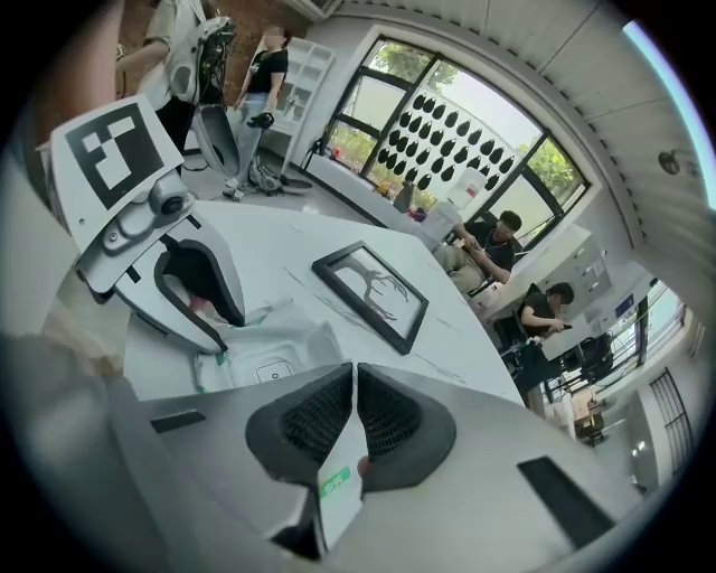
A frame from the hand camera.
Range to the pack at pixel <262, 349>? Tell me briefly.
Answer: It's about 13.5 centimeters away.
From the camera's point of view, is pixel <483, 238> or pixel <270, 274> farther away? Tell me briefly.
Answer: I think pixel <483, 238>.
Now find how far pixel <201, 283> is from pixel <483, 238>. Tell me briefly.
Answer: My estimate is 189.5 centimeters.
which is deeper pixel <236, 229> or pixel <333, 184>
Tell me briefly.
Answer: Pixel <333, 184> is the more distant one.
